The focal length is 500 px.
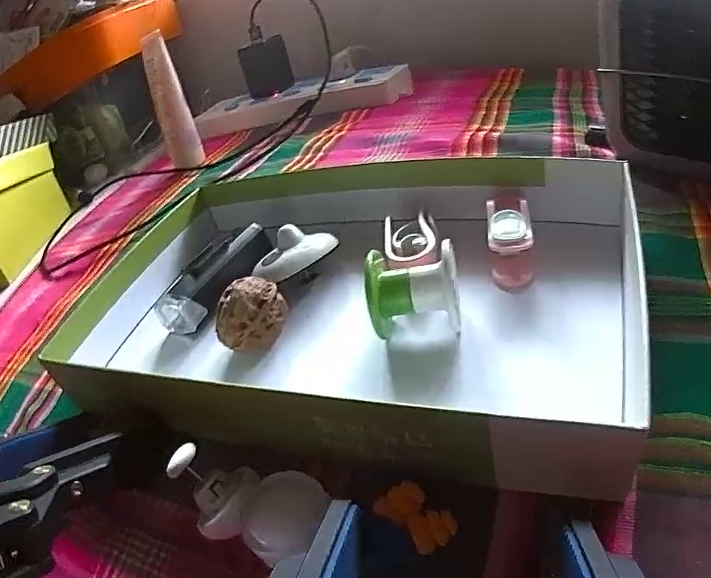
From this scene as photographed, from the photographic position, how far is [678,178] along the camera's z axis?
23.9cm

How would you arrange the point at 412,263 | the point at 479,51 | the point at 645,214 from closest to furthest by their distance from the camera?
1. the point at 412,263
2. the point at 645,214
3. the point at 479,51

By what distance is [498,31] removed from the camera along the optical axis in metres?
0.52

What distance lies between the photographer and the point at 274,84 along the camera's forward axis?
522 mm

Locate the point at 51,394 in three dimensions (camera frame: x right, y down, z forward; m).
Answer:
(-0.175, 0.048, 0.240)

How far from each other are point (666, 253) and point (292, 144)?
0.33 m

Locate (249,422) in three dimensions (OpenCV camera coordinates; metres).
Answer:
(-0.034, 0.040, 0.149)

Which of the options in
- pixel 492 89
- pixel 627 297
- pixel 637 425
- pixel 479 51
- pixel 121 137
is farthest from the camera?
pixel 121 137

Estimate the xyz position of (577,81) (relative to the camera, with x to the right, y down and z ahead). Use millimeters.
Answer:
(205, -217, 431)

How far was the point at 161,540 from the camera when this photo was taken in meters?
0.15

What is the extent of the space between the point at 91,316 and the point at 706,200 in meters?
0.32

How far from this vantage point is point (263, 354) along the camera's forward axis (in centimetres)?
20.4

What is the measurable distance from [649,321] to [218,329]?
0.17 meters

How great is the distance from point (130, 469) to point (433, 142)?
0.28 metres

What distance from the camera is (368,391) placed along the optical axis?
171 millimetres

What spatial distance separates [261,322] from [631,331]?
136 mm

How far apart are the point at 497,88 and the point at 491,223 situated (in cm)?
31.0

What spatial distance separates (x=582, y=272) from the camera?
0.19 metres

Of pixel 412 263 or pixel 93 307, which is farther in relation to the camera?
pixel 93 307

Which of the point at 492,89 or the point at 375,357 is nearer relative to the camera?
the point at 375,357

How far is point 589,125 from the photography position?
1.076 feet

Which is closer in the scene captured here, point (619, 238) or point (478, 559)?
point (478, 559)

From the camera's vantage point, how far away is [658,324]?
0.16 meters
